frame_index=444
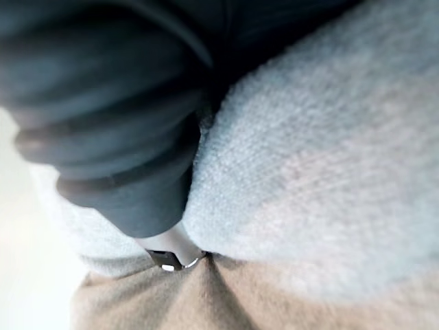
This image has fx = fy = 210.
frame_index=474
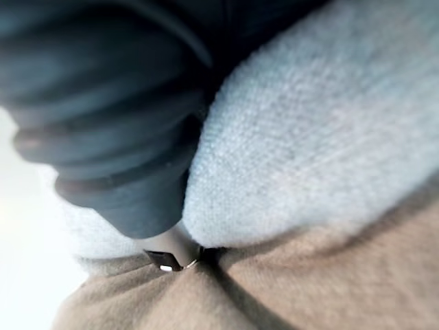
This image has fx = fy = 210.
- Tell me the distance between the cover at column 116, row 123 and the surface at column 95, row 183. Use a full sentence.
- The distance from the cover at column 116, row 123 to the surface at column 95, row 183 is 3.1 cm.
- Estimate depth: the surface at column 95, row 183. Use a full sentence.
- Measured from the camera, the surface at column 95, row 183 is 6.9 cm away.
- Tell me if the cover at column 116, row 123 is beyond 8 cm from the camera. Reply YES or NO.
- NO
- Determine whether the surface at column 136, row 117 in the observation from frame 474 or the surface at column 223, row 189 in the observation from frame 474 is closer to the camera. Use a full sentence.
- Of the surface at column 136, row 117 in the observation from frame 474 and the surface at column 223, row 189 in the observation from frame 474, the lower depth value goes to the surface at column 136, row 117 in the observation from frame 474.
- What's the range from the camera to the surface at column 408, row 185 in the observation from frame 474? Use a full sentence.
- Measured from the camera, the surface at column 408, row 185 in the observation from frame 474 is 4.1 cm away.
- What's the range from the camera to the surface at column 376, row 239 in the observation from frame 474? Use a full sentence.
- The surface at column 376, row 239 in the observation from frame 474 is at a depth of 5.1 cm.
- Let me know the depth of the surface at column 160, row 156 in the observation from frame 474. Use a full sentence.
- Along the camera's viewing axis, the surface at column 160, row 156 in the observation from frame 474 is 6.4 cm out.
